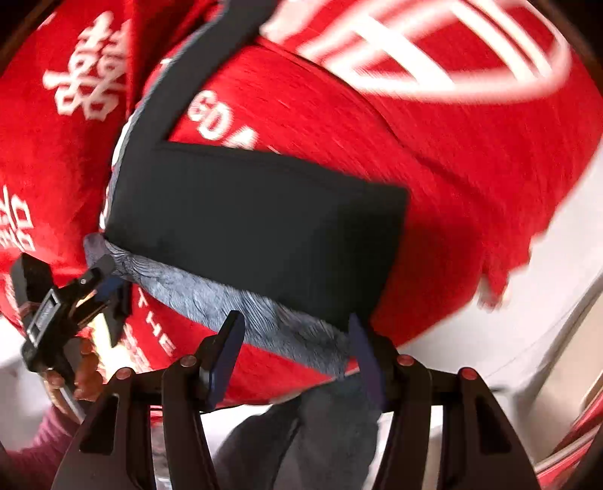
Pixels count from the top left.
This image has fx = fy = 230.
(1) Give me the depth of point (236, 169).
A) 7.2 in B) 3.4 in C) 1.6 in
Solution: A
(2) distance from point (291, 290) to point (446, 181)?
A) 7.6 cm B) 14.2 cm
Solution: B
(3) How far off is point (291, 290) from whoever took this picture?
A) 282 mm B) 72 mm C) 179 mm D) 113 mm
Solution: C
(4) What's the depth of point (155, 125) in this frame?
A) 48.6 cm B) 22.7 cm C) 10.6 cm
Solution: B
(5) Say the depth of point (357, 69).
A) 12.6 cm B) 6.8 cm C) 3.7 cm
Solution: A
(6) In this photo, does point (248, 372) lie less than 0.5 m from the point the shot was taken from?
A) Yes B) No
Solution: A
